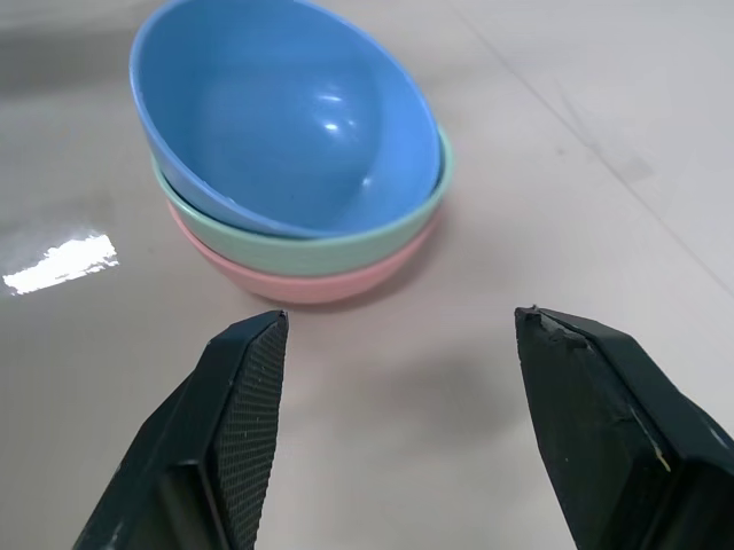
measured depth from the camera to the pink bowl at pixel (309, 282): 18.3 cm
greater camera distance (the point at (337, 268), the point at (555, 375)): the point at (337, 268)
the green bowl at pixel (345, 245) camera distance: 16.8 cm
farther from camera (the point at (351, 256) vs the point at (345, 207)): the point at (345, 207)
